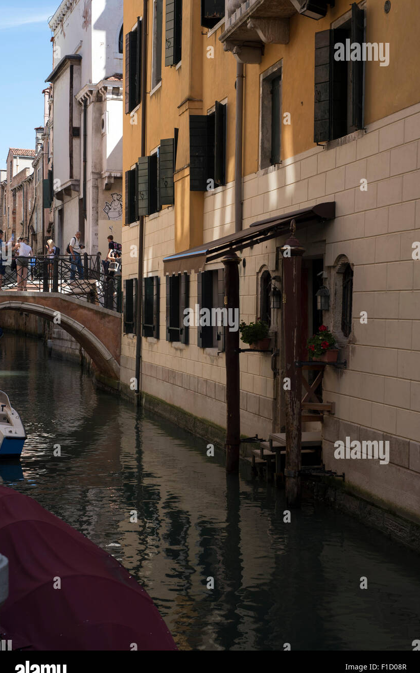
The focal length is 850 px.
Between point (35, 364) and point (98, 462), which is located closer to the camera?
point (98, 462)

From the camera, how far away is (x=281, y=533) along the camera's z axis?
8.71m

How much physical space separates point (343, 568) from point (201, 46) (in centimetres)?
1027

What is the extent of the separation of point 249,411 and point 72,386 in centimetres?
1232

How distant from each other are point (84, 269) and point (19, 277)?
182cm

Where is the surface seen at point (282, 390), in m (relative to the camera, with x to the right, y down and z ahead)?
(0.96, 0.72, 11.27)

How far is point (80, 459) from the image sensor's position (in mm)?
13139

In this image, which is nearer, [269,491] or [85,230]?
[269,491]

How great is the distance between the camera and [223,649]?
580cm

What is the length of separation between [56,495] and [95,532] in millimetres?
1898

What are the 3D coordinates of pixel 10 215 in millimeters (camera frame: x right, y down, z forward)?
(-13666, -8329, 58410)

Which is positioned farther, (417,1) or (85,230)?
(85,230)

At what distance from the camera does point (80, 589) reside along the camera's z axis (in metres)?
4.60

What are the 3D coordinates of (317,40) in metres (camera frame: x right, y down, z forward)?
(1.21, -3.36, 9.67)

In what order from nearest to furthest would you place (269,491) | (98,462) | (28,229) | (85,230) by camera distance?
(269,491) < (98,462) < (85,230) < (28,229)

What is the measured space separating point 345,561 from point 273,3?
655cm

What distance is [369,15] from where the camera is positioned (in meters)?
8.75

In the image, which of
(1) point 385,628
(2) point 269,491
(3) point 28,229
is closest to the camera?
(1) point 385,628

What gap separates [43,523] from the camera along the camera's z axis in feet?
17.6

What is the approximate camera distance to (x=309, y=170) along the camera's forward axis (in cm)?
1033

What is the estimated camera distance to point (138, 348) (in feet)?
64.8

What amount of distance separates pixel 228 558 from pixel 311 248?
4.18 m

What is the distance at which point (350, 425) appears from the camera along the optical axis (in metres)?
9.19
